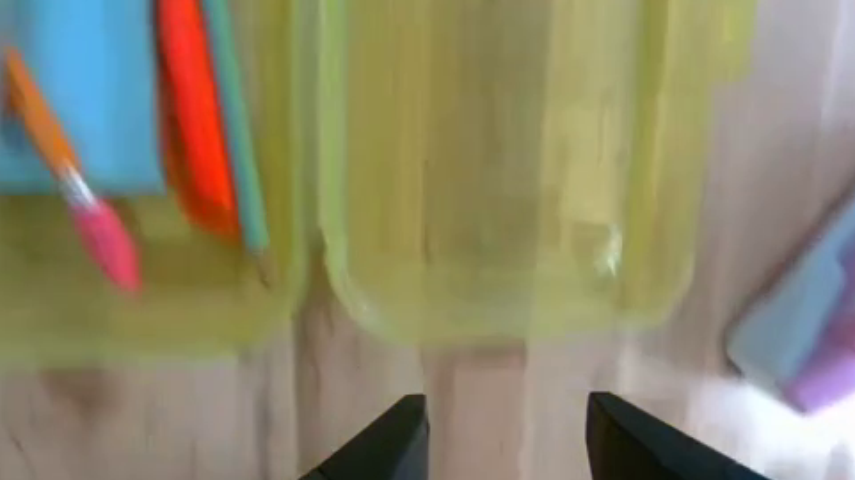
Which way to the teal pencil seen at (221, 25) from the tool tip, left or right?
left
How far away along the pointing direction is the teal pencil seen at (221, 25) from the gripper fingertips, in metres?
0.083
